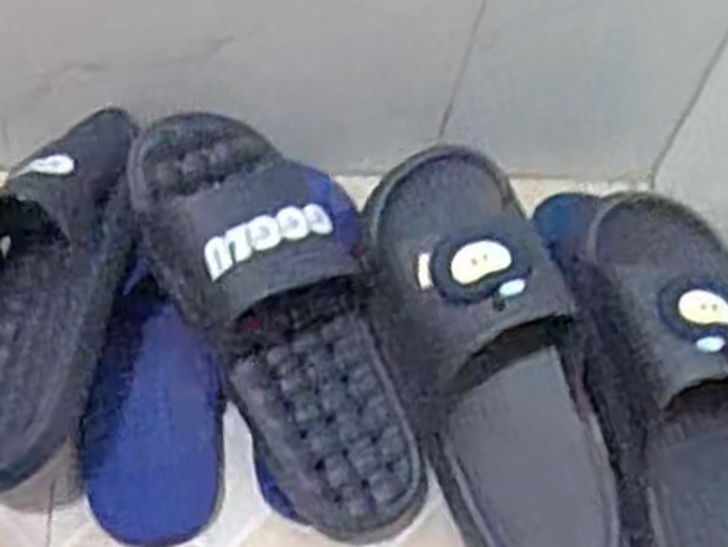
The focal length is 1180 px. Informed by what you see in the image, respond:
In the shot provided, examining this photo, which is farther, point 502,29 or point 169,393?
point 502,29

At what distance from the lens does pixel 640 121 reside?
874 millimetres

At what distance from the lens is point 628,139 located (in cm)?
88.7

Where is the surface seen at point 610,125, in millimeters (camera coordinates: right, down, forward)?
(178, -109, 873)

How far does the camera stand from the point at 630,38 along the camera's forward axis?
0.814 meters

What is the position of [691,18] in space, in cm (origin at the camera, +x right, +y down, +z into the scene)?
(21.9, -17.2, 80.7)

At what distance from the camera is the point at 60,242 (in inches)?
30.20

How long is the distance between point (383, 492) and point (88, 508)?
7.18 inches

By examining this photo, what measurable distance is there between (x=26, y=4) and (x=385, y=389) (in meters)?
0.368

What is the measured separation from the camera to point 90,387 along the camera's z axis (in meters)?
0.719

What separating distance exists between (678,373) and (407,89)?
0.274 m

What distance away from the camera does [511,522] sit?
0.736m

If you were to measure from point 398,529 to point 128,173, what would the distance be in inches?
11.00

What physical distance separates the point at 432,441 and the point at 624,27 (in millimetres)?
309

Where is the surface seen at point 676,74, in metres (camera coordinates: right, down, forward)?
(0.218, -0.140, 0.842)

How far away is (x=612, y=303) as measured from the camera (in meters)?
0.699

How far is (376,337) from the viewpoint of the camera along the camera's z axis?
0.720m

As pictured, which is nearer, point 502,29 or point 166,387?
point 166,387

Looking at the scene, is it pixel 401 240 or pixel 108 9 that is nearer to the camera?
pixel 401 240

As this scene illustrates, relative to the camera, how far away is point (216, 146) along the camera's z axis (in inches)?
29.81

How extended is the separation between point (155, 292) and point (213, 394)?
7.5 cm
